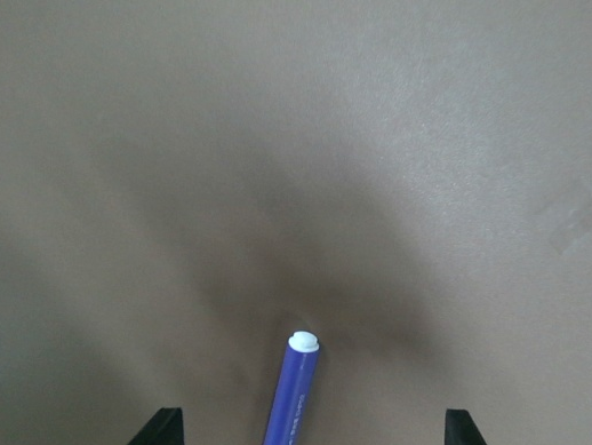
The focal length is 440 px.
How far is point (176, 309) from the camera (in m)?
0.22
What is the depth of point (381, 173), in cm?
20.2
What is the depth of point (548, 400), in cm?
21.6
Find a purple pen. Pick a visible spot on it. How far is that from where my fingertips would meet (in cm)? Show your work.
Where the fingertips would meet: pixel (315, 419), depth ~ 16.4 cm
Purple pen: pixel (302, 350), depth ~ 21.1 cm
Forward = object depth - fingertip depth = 21.1 - 16.4 = 4.7 cm
Right of the fingertips ~ -0.9 cm
Down from the fingertips ~ -1.5 cm
Total distance = sqrt(forward**2 + right**2 + down**2) = sqrt(4.7**2 + (-0.9)**2 + (-1.5)**2) = 5.0 cm
